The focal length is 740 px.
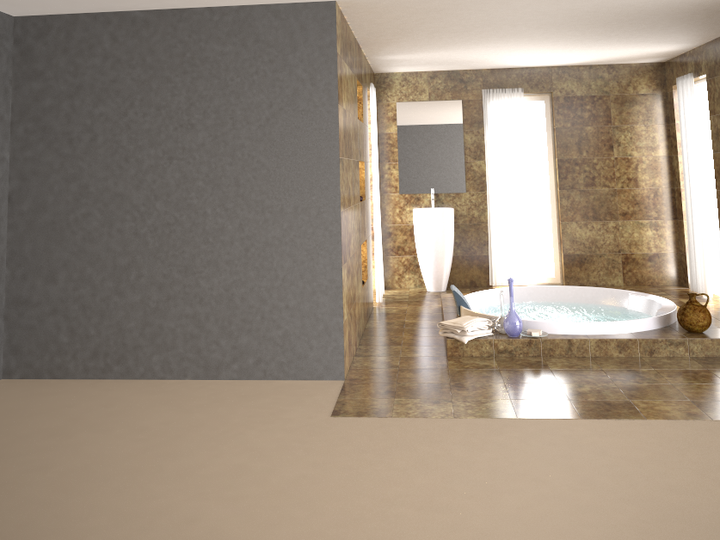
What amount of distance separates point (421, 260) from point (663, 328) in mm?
3119

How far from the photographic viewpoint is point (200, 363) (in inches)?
205

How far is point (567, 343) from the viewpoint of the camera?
18.3ft

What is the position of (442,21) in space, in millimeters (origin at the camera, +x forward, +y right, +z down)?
(5636, 662, -1923)

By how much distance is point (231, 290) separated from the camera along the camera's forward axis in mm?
5116

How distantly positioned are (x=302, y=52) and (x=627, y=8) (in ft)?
8.16

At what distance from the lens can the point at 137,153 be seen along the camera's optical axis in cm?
506

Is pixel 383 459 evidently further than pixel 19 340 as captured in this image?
No

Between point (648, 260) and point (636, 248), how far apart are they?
172 mm

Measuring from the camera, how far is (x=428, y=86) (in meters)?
8.55

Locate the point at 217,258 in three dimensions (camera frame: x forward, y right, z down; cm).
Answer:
(510, -95, -8)

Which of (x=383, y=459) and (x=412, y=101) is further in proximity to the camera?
(x=412, y=101)

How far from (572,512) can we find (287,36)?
324cm

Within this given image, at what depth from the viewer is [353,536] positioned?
3063mm

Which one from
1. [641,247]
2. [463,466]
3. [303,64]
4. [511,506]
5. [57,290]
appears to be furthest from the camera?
[641,247]

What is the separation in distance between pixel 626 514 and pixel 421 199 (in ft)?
19.0

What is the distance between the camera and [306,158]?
496 centimetres

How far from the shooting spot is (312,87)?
4.89 m

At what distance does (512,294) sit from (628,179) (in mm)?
3642

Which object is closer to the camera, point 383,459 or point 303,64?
point 383,459

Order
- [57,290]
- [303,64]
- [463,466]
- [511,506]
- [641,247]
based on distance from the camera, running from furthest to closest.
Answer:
[641,247], [57,290], [303,64], [463,466], [511,506]

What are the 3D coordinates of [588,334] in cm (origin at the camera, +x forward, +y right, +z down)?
(568, 165, 44)

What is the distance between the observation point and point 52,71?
5041 mm
